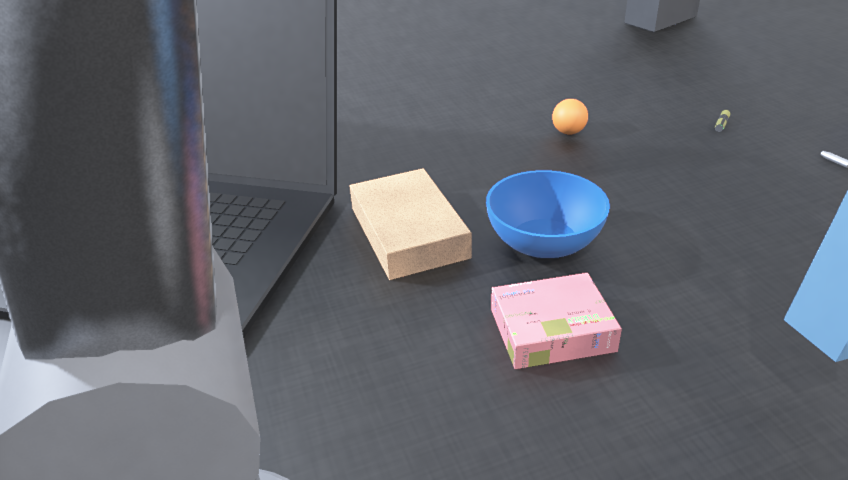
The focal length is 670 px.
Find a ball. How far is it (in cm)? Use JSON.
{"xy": [570, 116], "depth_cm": 80.1}
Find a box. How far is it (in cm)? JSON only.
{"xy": [410, 223], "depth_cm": 63.6}
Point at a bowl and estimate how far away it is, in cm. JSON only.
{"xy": [547, 212], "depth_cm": 67.8}
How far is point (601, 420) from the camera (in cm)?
48.0
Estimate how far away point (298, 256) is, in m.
0.65
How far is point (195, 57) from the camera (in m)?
0.21
